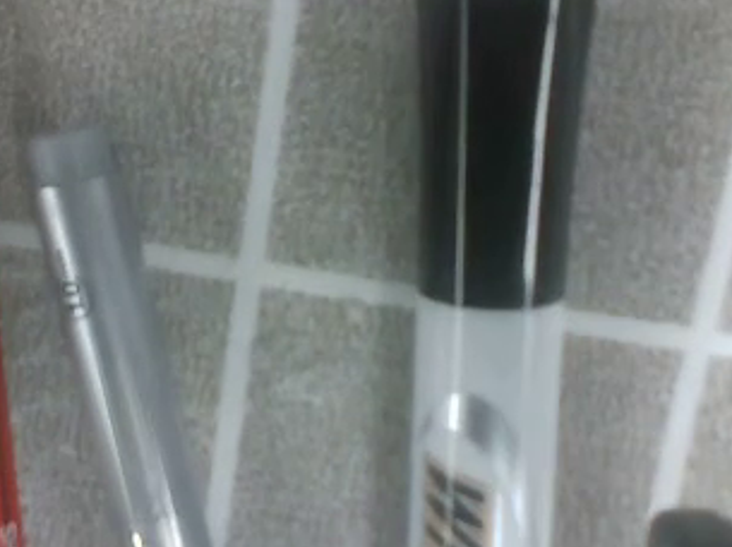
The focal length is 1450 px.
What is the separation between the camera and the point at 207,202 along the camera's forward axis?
156 millimetres

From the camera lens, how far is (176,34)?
151 mm

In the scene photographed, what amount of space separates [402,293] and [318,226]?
12 mm

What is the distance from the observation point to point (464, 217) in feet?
0.463

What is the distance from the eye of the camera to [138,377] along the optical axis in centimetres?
15.4

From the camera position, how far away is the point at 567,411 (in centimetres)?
16.0

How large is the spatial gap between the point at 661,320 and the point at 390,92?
38mm

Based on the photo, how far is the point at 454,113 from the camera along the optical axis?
139mm

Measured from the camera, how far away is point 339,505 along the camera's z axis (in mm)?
164

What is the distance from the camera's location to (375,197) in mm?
155

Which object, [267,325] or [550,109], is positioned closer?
[550,109]

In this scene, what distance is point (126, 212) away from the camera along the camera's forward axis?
15.1 cm

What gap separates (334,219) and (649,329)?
36mm

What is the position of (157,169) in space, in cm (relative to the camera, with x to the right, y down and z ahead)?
(-2.2, -1.1, 15.5)

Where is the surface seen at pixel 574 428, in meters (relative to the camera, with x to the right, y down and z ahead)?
(0.023, 0.017, 0.161)

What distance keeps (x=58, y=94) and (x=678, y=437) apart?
3.01 inches

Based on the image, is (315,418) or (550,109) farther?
(315,418)

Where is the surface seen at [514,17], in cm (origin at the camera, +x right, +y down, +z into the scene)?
(1.3, -2.3, 13.5)
